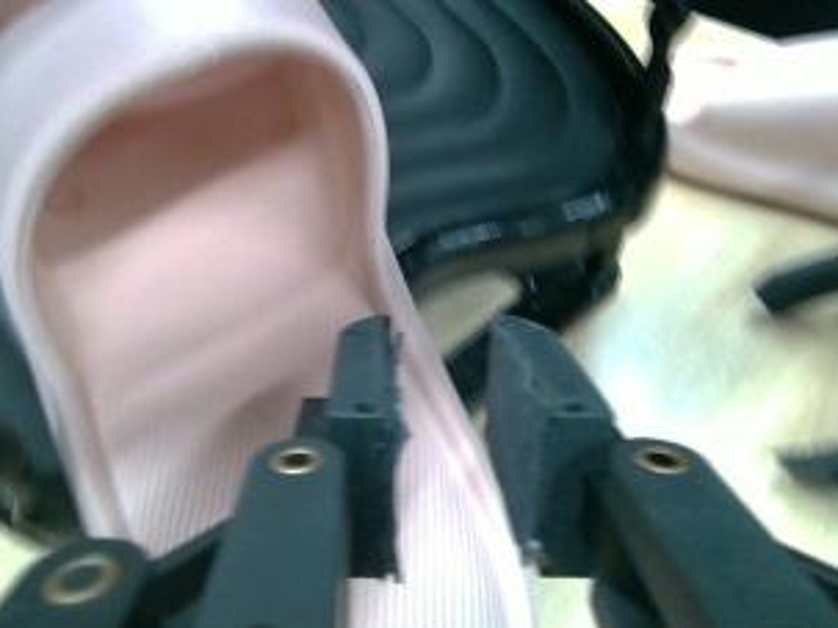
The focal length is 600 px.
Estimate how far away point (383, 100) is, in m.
0.232
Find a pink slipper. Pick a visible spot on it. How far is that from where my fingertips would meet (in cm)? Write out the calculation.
Where the fingertips would meet: pixel (430, 372), depth: about 11.4 cm
Pink slipper: pixel (817, 120), depth: about 30.9 cm
Ahead = object depth - fingertip depth = 30.9 - 11.4 = 19.5 cm
Right of the fingertips: about 21.8 cm
Down from the fingertips: about -11.8 cm
Distance = sqrt(ahead^2 + right^2 + down^2) = sqrt(19.5^2 + 21.8^2 + (-11.8)^2) = 31.5 cm
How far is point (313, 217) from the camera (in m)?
0.163
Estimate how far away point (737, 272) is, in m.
0.320
